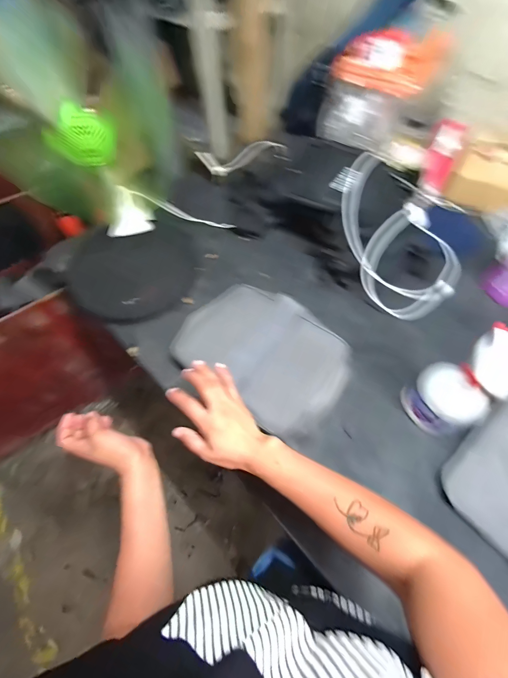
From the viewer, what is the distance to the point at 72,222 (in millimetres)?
1286

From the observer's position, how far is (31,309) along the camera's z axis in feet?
2.719

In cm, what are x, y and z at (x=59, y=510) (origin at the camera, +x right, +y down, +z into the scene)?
(-78.9, 69.6, 113.4)

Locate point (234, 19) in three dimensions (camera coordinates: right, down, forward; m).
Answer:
(-0.063, -1.029, 0.901)

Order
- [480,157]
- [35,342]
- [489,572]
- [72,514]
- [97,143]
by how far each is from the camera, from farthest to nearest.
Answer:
[72,514]
[35,342]
[480,157]
[97,143]
[489,572]

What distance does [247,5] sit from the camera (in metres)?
0.870

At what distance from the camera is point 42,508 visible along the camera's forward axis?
3.717 ft

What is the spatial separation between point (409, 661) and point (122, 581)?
308 millimetres

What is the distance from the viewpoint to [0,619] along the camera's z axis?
3.115ft

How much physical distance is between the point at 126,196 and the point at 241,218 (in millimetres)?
288

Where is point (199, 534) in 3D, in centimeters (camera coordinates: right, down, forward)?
(-20.5, 73.8, 105.7)

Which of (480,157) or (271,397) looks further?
(480,157)

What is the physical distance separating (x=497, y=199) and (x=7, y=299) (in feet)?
5.837

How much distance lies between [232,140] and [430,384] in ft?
3.979

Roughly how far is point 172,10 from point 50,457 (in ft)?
5.784

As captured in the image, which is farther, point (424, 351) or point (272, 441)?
point (424, 351)

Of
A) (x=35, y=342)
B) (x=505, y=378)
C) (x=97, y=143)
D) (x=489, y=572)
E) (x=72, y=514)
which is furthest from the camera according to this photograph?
(x=72, y=514)

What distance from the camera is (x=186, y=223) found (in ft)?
2.292

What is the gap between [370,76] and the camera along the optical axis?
0.685m

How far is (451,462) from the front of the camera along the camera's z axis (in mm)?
424

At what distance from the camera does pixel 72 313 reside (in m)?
0.911

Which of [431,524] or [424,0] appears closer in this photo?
[431,524]

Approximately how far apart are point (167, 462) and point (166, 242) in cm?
100.3
